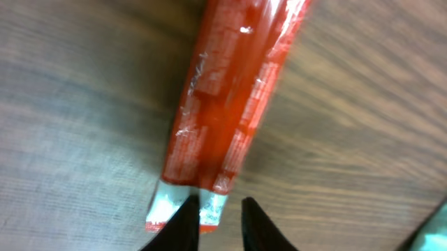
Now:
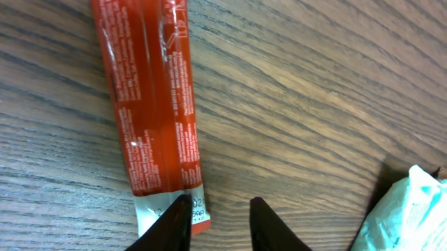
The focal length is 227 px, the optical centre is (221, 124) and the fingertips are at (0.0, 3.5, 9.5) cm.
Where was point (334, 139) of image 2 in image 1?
[441, 89]
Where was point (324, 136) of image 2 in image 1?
[431, 82]
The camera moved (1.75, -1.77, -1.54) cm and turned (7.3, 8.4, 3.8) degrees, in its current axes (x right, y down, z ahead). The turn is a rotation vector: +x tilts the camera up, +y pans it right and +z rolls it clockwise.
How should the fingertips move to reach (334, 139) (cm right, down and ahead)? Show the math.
Same point in image 1: (441, 89)
Lens distortion: small
Corrected for the turn = (441, 89) rotated by (-7.3, -8.4, -3.8) degrees = (380, 109)
Disparity in x = 380 - 334 = 46 px
Pixels from centre = 380 - 221 = 159 px
Depth = (focal length · move right - pixels from centre · move ahead) / disparity = (227 · 1.75 - 159 · (-1.54)) / 46 = (397.25 - (-244.86)) / 46 = 642.11 / 46 = 14.0 cm
Right of the camera = (x - centre x) · depth / focal length = (334 - 221) · 14.0 / 227 = 7.0 cm
Down from the camera = (y - centre y) · depth / focal length = (139 - 124) · 14.0 / 227 = 0.9 cm
From the fingertips = (right, down, depth) - fingertips = (7.0, 0.9, 14.0) - (0.0, 3.5, 9.5) = (7.0, -2.6, 4.5) cm
If I closed now, would that point be between the fingertips? no
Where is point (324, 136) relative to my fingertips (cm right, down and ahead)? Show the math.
Same point in image 1: (431, 82)
Lens distortion: small
Corrected for the turn = (431, 82) rotated by (-7.3, -8.4, -3.8) degrees = (372, 103)
Disparity in x = 372 - 324 = 48 px
Pixels from centre = 372 - 221 = 151 px
Depth = (focal length · move right - pixels from centre · move ahead) / disparity = (227 · 1.75 - 151 · (-1.54)) / 48 = (397.25 - (-232.54)) / 48 = 629.79 / 48 = 13.1 cm
Right of the camera = (x - centre x) · depth / focal length = (324 - 221) · 13.1 / 227 = 5.9 cm
Down from the camera = (y - centre y) · depth / focal length = (136 - 124) · 13.1 / 227 = 0.7 cm
From the fingertips = (right, down, depth) - fingertips = (5.9, 0.7, 13.1) - (0.0, 3.5, 9.5) = (5.9, -2.8, 3.6) cm
If I closed now, would that point be between the fingertips? no
